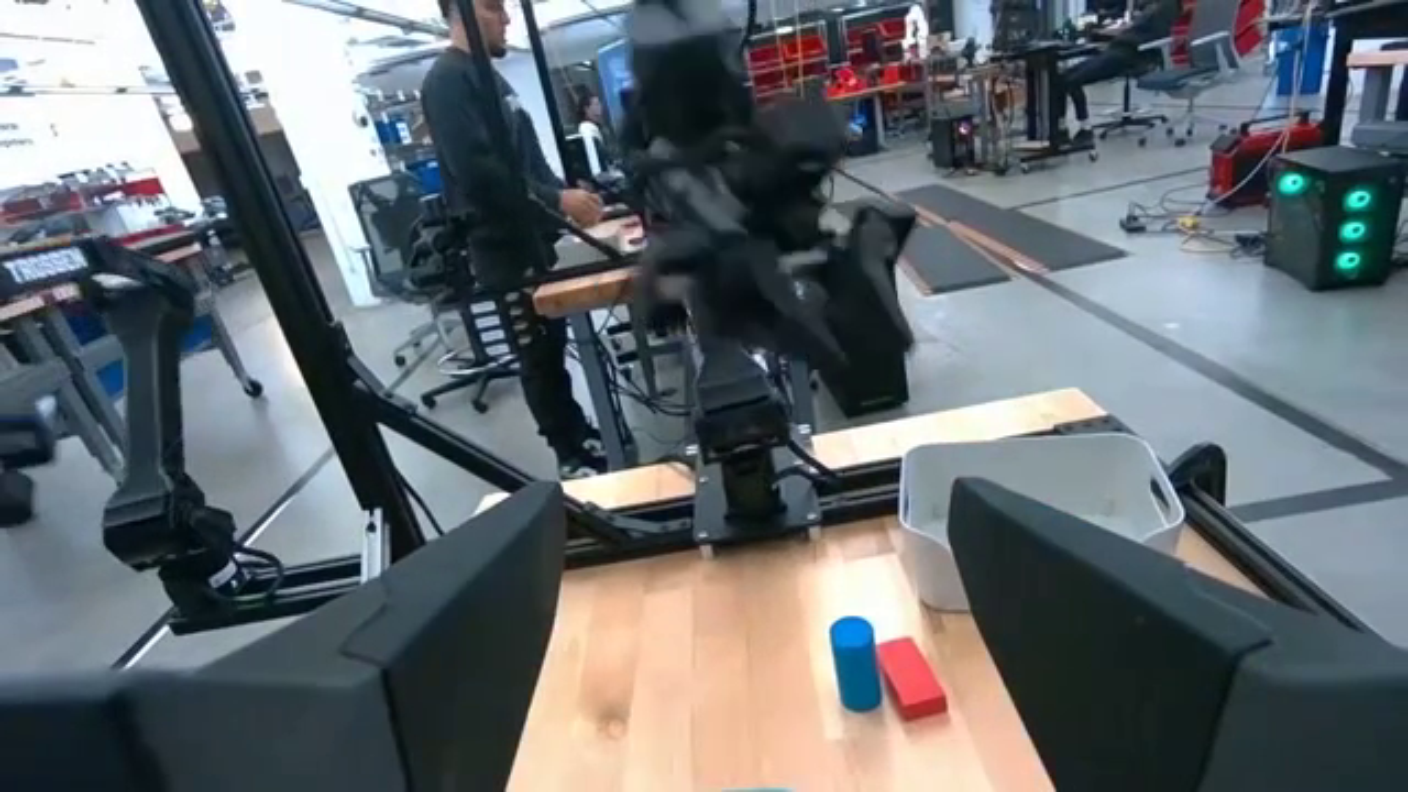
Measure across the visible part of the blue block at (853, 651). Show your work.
Physical span: about 6.8 cm
Endpoints: (848, 616), (864, 712)
Apparent span = sqrt((864 - 848)^2 + (712 - 616)^2) = 97 px
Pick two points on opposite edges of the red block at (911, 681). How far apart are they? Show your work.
Physical span: about 5.5 cm
Endpoints: (891, 641), (927, 714)
Apparent span = sqrt((927 - 891)^2 + (714 - 641)^2) = 81 px
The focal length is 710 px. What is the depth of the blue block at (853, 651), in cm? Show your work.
Depth = focal length * physical span / apparent span = 710 * 6.8 / 97 = 49.8 cm
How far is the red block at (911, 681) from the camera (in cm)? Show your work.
Depth = focal length * physical span / apparent span = 710 * 5.5 / 81 = 48.2 cm
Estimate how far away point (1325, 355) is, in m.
2.328
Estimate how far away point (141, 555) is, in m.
0.694
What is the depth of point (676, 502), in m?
0.743
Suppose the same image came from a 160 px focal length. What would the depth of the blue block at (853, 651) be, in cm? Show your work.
Depth = focal length * physical span / apparent span = 160 * 6.8 / 97 = 11.2 cm
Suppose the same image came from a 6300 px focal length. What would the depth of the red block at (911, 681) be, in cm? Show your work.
Depth = focal length * physical span / apparent span = 6300 * 5.5 / 81 = 427.8 cm
